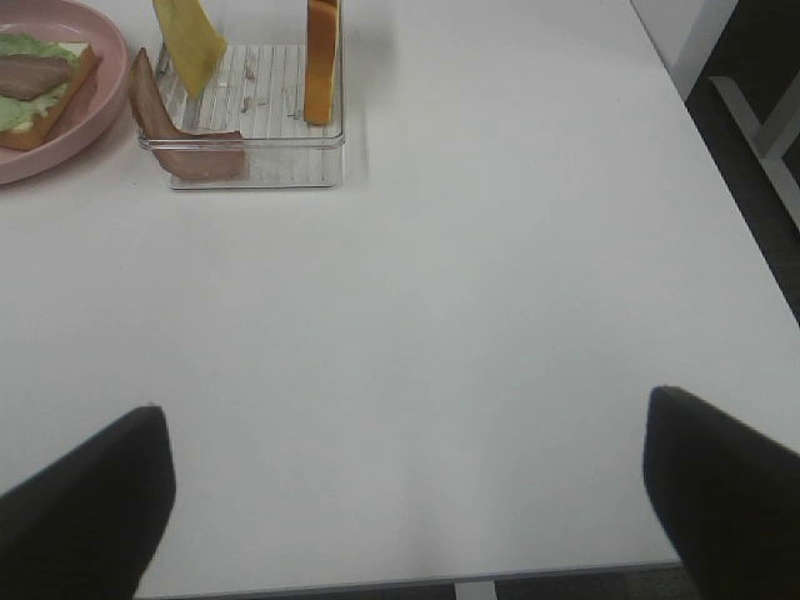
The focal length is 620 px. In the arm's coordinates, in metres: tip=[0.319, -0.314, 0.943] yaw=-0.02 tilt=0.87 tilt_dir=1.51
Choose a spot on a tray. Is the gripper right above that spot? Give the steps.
Tray: at (249, 169)
Where the gripper would land: (370, 552)
Gap right in the image ~ -0.088 m
Gap up in the image ~ 0.248 m
Image right, in the arm's axes = (cos(yaw), sin(yaw)) = (cos(-0.02), sin(-0.02)) = (1.000, -0.020)
Image up, in the arm's axes = (-sin(yaw), cos(yaw)) = (0.020, 1.000)
Move = gap right * image right + gap up * image up = -0.088 * (1.000, -0.020) + 0.248 * (0.020, 1.000) = (-0.083, 0.250) m
Target = tip + move = (0.319, -0.314) + (-0.083, 0.250) = (0.236, -0.064) m
Distance to move = sqrt((-0.083)**2 + 0.250**2) = 0.263 m
Lined up (within 0.02 m)? 0.263 >= 0.02, so no
